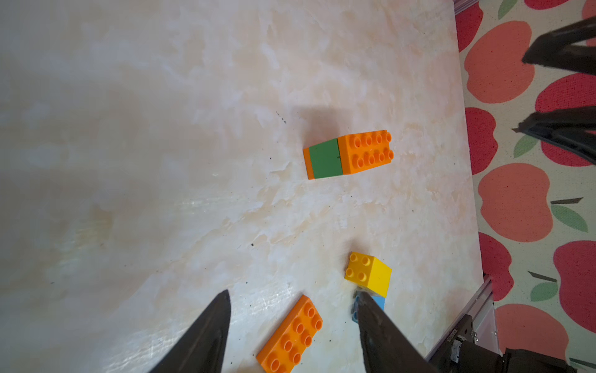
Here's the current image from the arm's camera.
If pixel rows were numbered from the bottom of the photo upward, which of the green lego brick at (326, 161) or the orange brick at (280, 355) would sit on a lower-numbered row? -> The orange brick
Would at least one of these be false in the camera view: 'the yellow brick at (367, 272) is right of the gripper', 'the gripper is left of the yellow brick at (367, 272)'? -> No
